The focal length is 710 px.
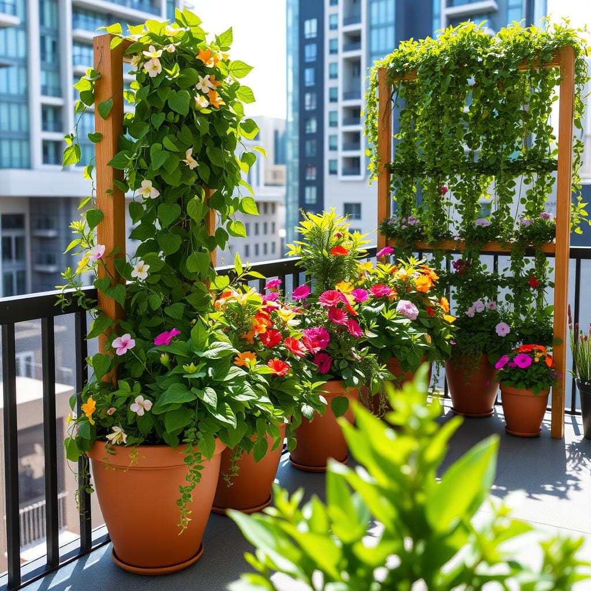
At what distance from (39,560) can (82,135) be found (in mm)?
36270

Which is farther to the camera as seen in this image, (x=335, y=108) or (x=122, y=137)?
(x=335, y=108)

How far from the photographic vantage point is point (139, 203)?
219 cm

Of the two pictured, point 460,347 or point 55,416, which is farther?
point 460,347

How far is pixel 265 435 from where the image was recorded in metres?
2.16

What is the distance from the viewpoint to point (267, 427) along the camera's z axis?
209cm

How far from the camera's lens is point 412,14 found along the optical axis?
113ft

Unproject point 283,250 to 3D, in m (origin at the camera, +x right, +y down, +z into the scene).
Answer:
(-0.78, -2.95, 46.59)

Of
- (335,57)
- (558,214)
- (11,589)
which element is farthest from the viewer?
(335,57)

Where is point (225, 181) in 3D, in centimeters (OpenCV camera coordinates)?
(-22, -36, 225)

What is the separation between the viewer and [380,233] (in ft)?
12.2

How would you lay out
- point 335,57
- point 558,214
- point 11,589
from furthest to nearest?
point 335,57 → point 558,214 → point 11,589

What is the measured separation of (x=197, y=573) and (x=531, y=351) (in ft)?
6.27

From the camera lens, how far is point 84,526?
216cm

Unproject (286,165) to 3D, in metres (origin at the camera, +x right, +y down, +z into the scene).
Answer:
(-0.55, -7.99, 43.50)

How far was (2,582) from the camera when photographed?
198 centimetres

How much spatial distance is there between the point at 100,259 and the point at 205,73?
0.66m

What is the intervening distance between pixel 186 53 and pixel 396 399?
1757mm

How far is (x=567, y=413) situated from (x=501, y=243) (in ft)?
3.18

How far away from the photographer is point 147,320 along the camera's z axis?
7.06ft

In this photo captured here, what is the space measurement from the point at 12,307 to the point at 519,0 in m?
35.0

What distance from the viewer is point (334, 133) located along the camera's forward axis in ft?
124

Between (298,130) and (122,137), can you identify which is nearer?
(122,137)
